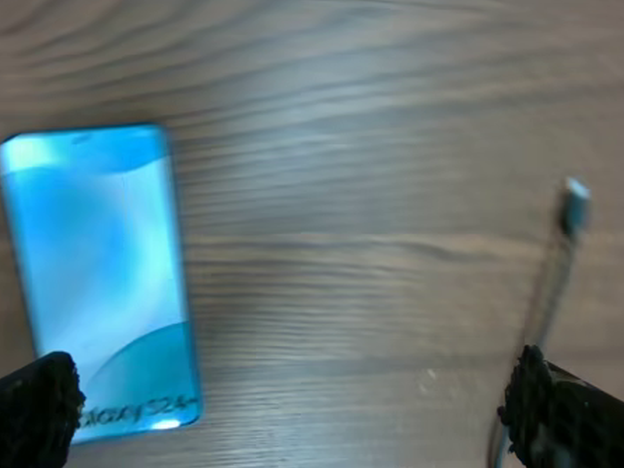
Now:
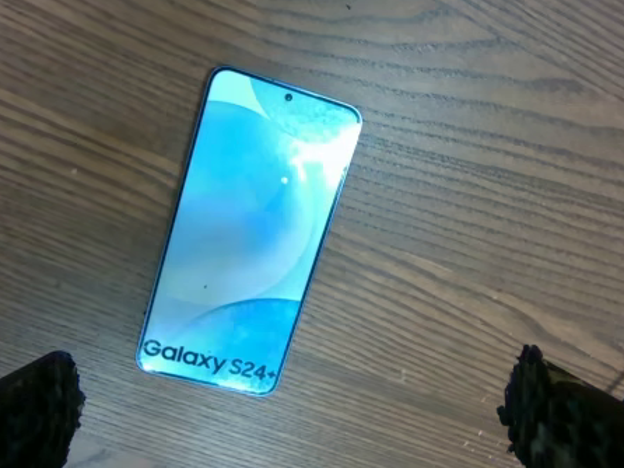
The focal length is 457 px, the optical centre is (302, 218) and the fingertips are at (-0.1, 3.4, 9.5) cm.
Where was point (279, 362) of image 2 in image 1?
[192, 386]
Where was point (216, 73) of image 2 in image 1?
out of view
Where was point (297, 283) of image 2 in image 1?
[172, 306]
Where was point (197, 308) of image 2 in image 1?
[92, 367]
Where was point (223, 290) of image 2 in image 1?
[106, 341]
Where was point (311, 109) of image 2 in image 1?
[108, 142]
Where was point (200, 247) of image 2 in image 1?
[67, 307]
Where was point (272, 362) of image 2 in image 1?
[186, 389]
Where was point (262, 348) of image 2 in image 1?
[170, 379]
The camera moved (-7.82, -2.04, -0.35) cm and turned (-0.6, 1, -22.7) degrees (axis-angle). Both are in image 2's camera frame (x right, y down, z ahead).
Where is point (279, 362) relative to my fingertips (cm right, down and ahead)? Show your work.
Same point in image 1: (192, 386)
Lens distortion: small
Without the rotation = (192, 386) rotated by (0.6, -1, 22.7) degrees = (128, 325)
Parallax in x = 128 - 279 = -151 px
Pixels from centre = 128 - 302 = -174 px
Depth = (focal length × move right - pixels from centre × move ahead) / parallax = (457 × (-7.82) - (-174) × (-0.35)) / (-151) = (-3573.74 - 60.9) / (-151) = -3634.64 / (-151) = 24.1 cm
Right of the camera = (x - centre x) × depth / focal length = (279 - 302) × 24.1 / 457 = -1.2 cm
Down from the camera = (y - centre y) × depth / focal length = (362 - 218) × 24.1 / 457 = 7.6 cm
Offset = (right, down, depth) - fingertips = (-1.2, 7.6, 24.1) - (-0.1, 3.4, 9.5) = (-1.1, 4.2, 14.6) cm
Between the fingers? no
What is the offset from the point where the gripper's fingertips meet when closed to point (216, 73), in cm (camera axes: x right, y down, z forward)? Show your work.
Same point in image 1: out of view, so can't triangulate
Estimated depth ≈ 20.7 cm
Right of the camera = (x - centre x) × depth / focal length = (216 - 302) × 20.7 / 457 = -3.9 cm
Down from the camera = (y - centre y) × depth / focal length = (73 - 218) × 20.7 / 457 = -6.6 cm
Offset = (right, down, depth) - fingertips = (-3.9, -6.6, 20.7) - (-0.1, 3.4, 9.5) = (-3.8, -10.0, 11.2) cm
Between the fingers? no
